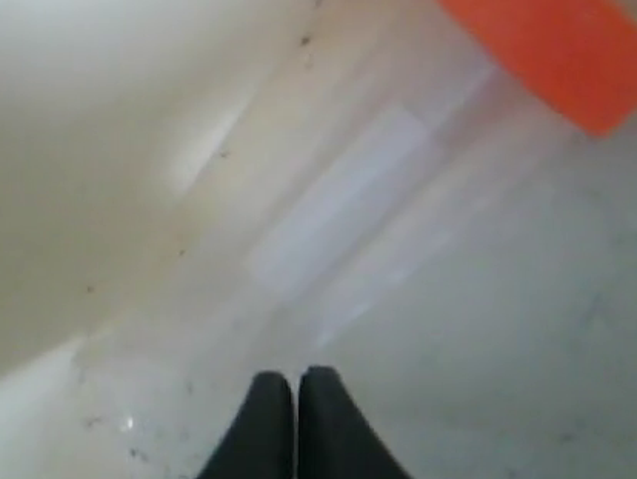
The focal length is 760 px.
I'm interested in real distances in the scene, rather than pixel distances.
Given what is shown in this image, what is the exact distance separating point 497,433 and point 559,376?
14mm

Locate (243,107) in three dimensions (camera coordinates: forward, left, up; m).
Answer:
(0.130, 0.013, 0.023)

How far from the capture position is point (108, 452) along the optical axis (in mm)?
148

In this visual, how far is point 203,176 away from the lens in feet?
0.441

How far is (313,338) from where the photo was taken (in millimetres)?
130

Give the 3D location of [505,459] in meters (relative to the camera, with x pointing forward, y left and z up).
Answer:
(0.122, -0.029, -0.035)

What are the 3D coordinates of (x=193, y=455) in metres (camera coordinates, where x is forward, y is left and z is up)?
(0.142, 0.023, -0.040)

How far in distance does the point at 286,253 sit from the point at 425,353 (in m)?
0.028

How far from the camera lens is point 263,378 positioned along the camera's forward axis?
11.1 cm

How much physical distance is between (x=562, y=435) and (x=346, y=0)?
0.075 m

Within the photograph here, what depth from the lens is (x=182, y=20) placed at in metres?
0.126

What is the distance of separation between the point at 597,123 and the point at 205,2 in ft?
0.211

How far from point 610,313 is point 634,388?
0.038 feet

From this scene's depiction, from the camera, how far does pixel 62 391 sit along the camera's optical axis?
0.493 ft

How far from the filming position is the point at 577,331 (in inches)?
4.51

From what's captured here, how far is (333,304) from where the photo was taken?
0.419ft

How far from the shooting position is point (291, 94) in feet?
0.411

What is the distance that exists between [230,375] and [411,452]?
0.113ft
